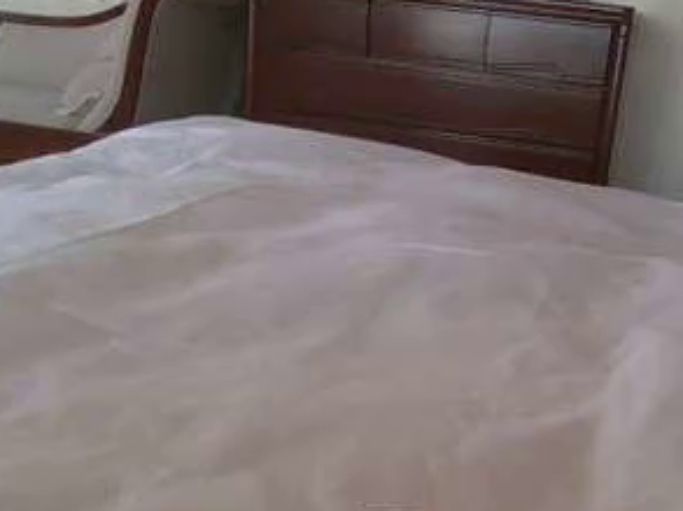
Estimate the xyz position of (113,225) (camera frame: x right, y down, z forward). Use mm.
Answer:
(-171, -21, 725)

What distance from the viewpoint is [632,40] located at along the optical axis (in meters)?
2.953

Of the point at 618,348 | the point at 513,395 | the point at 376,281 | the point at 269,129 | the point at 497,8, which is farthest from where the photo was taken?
the point at 497,8

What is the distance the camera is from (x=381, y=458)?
40.2 cm

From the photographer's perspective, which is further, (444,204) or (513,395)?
(444,204)

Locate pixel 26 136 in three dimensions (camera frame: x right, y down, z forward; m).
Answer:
(-0.476, -0.177, 1.487)

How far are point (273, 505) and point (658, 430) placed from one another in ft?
0.645

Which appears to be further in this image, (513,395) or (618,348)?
(618,348)

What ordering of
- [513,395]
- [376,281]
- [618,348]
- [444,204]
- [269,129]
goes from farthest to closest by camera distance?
1. [269,129]
2. [444,204]
3. [376,281]
4. [618,348]
5. [513,395]

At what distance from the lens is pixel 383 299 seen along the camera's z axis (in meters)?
0.625

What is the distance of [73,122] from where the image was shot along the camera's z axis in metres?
2.908

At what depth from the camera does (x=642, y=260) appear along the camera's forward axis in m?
0.783

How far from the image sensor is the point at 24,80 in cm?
353.8

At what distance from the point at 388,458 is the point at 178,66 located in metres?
2.616

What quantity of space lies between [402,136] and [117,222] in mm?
2091

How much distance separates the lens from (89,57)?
11.257 feet

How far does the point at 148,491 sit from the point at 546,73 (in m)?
2.403

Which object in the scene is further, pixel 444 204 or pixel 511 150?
pixel 511 150

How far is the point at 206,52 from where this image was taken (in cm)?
296.7

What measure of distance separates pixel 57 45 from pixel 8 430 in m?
3.297

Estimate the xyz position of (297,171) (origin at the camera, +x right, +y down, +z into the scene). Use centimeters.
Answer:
(-4.6, -8.9, 102.1)

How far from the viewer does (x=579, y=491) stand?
1.251 feet

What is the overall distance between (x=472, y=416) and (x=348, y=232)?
33.0 centimetres
